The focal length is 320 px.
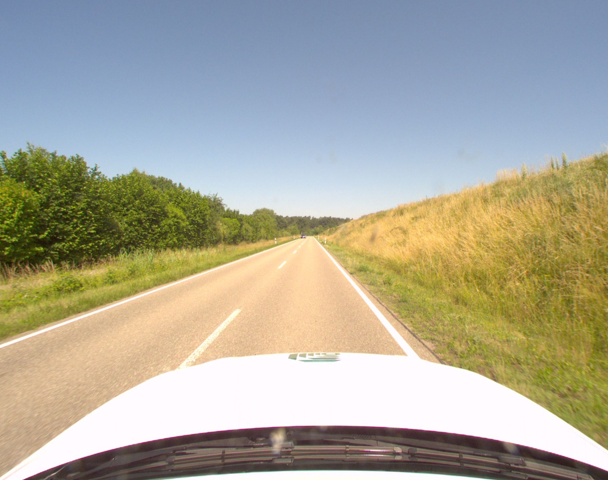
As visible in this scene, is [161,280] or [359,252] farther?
[359,252]

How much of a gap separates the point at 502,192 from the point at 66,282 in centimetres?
1688

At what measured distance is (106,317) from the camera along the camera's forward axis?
6058mm

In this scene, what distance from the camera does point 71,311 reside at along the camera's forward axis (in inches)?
249

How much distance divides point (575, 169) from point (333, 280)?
981 cm

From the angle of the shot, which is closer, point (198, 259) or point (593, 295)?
point (593, 295)

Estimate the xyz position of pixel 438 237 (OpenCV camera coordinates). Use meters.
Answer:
(5.35, -0.09, 12.52)

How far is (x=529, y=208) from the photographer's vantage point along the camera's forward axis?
35.2 ft

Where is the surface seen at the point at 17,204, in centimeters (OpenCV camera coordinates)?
(-1233, -152, 1398)

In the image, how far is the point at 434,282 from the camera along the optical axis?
30.8ft

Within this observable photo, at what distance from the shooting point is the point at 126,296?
26.5 feet

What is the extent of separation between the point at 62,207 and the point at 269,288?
13.3 metres

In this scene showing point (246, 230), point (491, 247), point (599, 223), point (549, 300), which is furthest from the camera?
point (246, 230)

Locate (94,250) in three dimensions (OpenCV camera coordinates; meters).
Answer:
(-12.40, 0.61, 19.14)

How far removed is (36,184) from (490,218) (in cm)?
2043

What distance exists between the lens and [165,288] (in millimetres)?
9315

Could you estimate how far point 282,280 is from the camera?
1057cm

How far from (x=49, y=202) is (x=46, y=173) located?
1.46 m

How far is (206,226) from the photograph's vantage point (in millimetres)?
37110

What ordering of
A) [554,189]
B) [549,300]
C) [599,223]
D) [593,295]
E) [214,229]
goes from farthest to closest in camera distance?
[214,229] → [554,189] → [599,223] → [549,300] → [593,295]

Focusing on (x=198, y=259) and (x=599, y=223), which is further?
(x=198, y=259)

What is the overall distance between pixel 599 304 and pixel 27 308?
1032 cm

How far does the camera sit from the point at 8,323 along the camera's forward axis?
17.2ft
